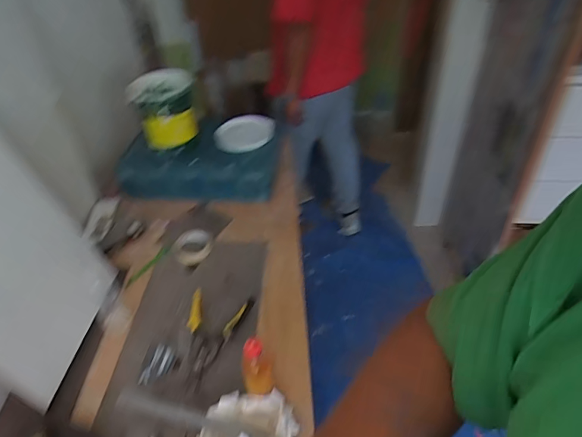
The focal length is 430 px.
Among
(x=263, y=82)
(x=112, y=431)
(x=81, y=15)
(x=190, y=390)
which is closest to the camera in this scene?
(x=112, y=431)

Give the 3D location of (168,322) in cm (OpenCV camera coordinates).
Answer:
(-28.5, 24.2, 100.0)

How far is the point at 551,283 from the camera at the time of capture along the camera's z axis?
230 millimetres

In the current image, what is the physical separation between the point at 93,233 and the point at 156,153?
11.55 inches

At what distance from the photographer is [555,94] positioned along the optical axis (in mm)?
1143

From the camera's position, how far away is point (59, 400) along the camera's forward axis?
2.649 feet

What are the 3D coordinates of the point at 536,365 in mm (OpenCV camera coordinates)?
(129, 77, 227)

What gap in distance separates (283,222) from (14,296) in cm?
69.3

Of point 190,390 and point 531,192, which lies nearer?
point 190,390

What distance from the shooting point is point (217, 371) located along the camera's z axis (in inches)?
36.03

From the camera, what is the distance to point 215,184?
1325 mm

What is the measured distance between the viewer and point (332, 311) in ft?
5.665

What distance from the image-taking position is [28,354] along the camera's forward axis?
76.5 centimetres

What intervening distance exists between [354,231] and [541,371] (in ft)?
6.351

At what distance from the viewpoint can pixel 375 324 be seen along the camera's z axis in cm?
177.1

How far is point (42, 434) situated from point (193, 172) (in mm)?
769

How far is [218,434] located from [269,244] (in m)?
0.526

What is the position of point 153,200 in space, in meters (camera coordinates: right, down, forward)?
(-0.409, -0.052, 1.287)

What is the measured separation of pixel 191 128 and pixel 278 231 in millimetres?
408

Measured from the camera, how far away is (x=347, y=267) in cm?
189.5

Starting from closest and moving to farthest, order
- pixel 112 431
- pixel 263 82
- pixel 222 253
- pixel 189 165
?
pixel 112 431, pixel 222 253, pixel 189 165, pixel 263 82

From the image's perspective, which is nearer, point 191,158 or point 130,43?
point 191,158

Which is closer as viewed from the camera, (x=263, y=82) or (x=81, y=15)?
(x=81, y=15)
